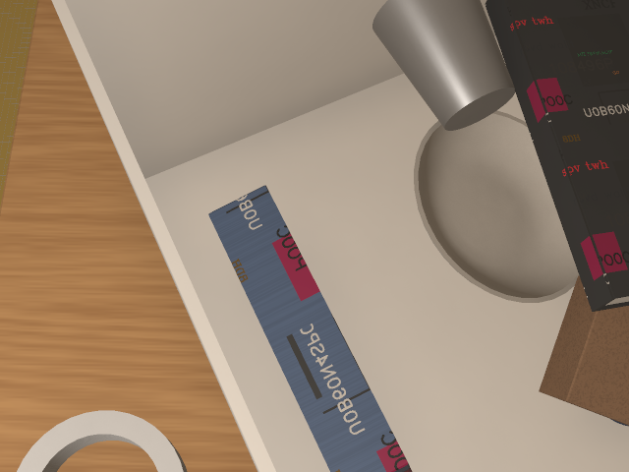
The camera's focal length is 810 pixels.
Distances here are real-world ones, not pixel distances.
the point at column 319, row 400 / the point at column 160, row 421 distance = 0.141 m.
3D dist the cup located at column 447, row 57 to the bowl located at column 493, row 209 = 0.107 m.
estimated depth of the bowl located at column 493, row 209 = 0.513 m.
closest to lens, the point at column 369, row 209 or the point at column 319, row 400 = The point at column 319, row 400.
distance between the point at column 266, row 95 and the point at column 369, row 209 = 0.108 m.
